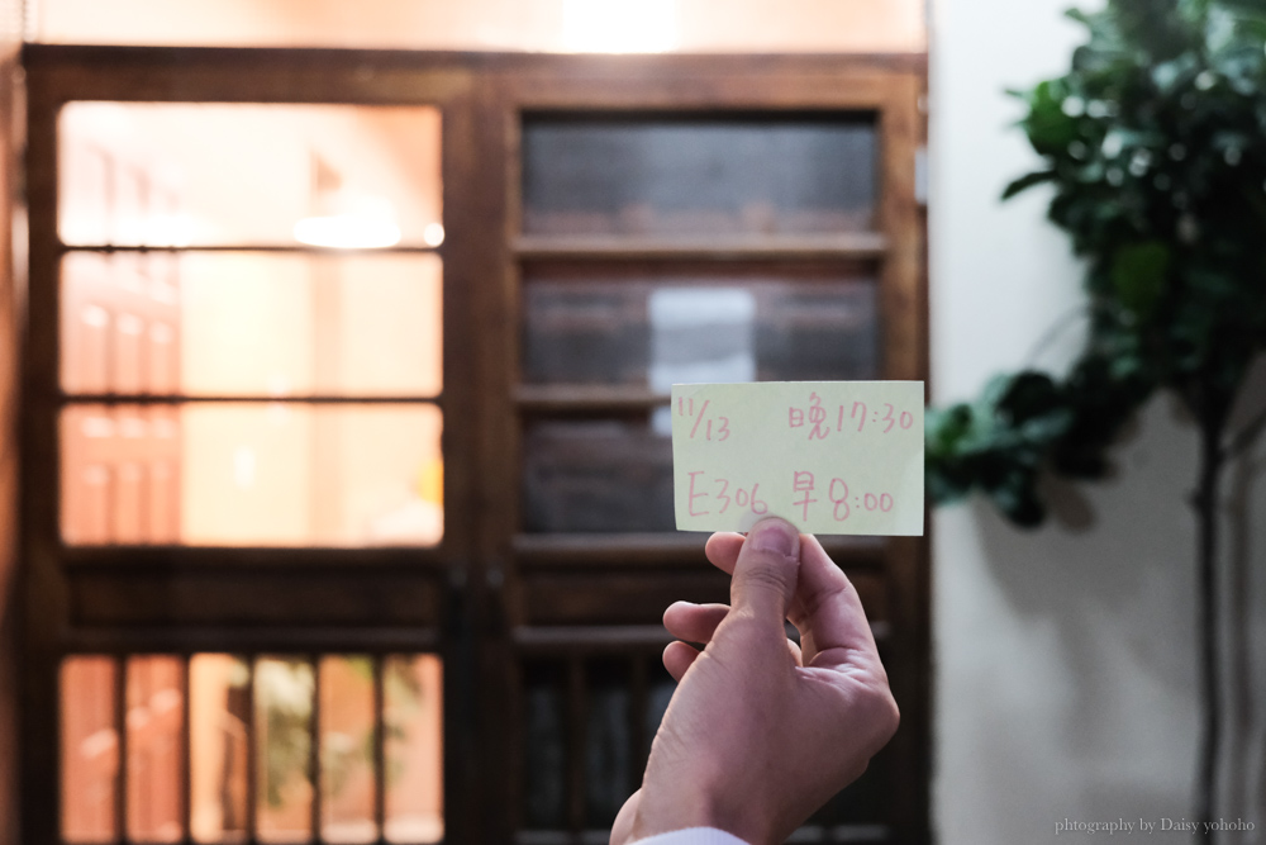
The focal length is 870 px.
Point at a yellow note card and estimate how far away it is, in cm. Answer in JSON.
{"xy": [800, 455], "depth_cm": 30.9}
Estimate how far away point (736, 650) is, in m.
0.297
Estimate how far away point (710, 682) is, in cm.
29.6
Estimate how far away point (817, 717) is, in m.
0.301
